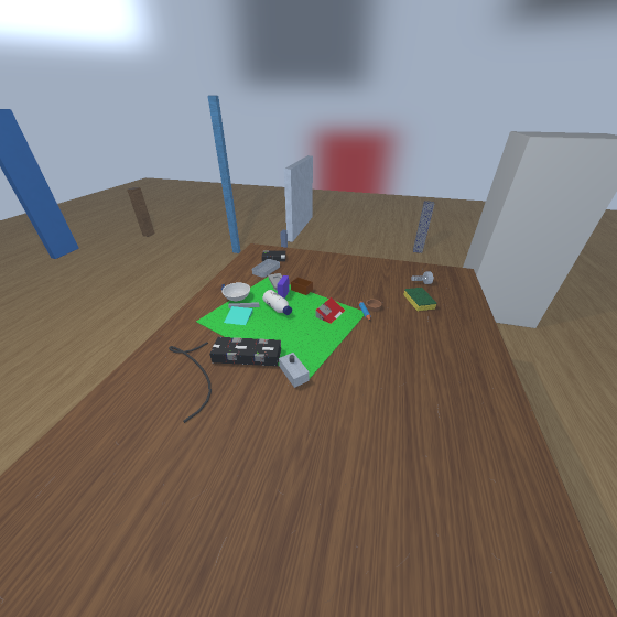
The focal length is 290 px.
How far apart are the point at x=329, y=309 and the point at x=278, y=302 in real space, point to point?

approx. 17.4 centimeters

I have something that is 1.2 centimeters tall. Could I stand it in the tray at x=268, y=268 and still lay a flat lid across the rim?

yes

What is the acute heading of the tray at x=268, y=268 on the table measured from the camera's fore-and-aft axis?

approx. 31 deg

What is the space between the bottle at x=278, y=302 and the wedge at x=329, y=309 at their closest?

approx. 7.7 centimeters

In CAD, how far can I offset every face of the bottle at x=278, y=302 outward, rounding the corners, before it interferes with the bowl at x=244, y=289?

approx. 6.1 centimeters

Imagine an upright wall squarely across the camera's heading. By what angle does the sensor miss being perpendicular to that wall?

approx. 54 deg

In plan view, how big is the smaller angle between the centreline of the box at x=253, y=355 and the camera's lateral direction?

approx. 4 deg

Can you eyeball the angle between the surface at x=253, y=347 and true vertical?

approx. 90 deg

